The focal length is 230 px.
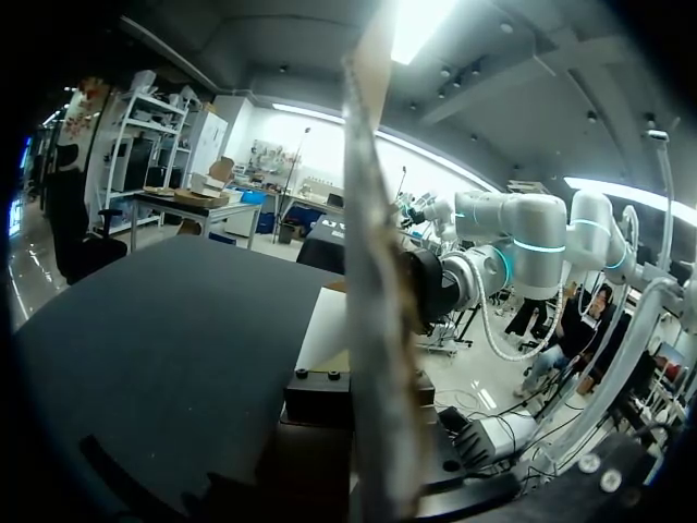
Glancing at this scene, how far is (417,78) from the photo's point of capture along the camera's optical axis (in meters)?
2.608

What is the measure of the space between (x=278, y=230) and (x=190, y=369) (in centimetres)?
385.1

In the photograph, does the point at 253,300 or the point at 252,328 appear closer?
the point at 252,328

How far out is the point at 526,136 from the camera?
273.4cm

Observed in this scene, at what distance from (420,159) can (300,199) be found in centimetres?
288.1

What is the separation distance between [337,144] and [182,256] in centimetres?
458.0

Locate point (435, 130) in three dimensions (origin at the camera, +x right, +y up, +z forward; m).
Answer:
(1.592, 2.917, 3.961)

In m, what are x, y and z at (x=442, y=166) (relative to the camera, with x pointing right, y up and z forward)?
(1.994, 2.465, 4.804)

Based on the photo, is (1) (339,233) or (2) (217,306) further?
(1) (339,233)

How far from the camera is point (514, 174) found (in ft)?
14.126

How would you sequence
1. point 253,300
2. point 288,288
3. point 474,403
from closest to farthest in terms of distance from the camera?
point 253,300, point 288,288, point 474,403

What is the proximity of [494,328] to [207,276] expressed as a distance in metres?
3.476

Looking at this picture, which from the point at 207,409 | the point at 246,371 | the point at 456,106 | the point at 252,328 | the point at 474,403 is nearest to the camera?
the point at 207,409

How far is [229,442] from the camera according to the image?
152mm

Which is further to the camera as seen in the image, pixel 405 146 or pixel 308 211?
pixel 405 146

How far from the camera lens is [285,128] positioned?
3.937m

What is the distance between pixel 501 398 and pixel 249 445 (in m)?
1.979

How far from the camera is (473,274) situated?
356 millimetres

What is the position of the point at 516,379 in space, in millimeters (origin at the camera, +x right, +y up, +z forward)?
(1572, -1097, 1687)

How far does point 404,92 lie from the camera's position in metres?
3.163

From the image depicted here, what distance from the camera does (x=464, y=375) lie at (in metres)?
1.622

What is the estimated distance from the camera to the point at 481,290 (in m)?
0.352

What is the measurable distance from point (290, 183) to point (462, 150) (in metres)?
3.777
